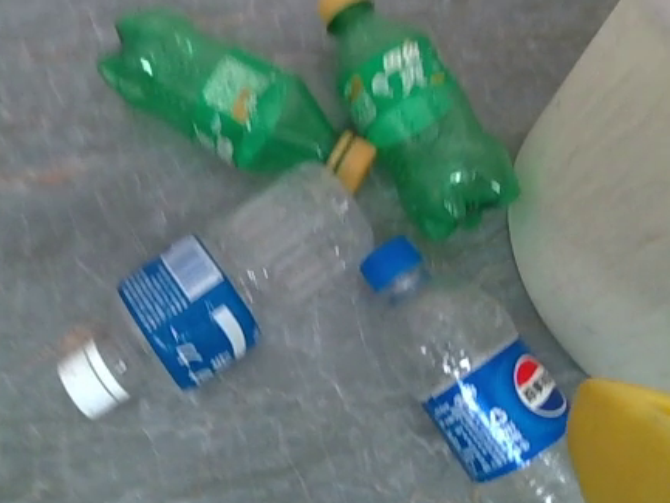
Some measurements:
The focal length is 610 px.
To get the blue cap @ (x=390, y=263) to the white cap @ (x=93, y=381), which way does it have to go in the frame: down or up?
a: up
b: down
b
On screen, relative to the cream bin @ (x=661, y=171), is the blue cap @ (x=390, y=263) up or down?
a: down
b: up
a
relative to the camera, is the cream bin @ (x=661, y=171) farther or closer than the blue cap @ (x=390, y=263)?
a: closer
b: farther
a
Horizontal centring check: should the cream bin @ (x=661, y=171) move left or right, with the camera held still?
a: left
b: right
a
Is the 5 centimeters opening of the gripper too small for the white cap @ (x=93, y=381)?
a: No
b: Yes
a
In the picture, would the white cap @ (x=93, y=381) be moved right or left to get to the cream bin @ (x=661, y=171)?
a: left
b: right
b
The blue cap @ (x=390, y=263) is where the cream bin @ (x=661, y=171) has to end up. Which way does it move, left or right?
a: right
b: left
b
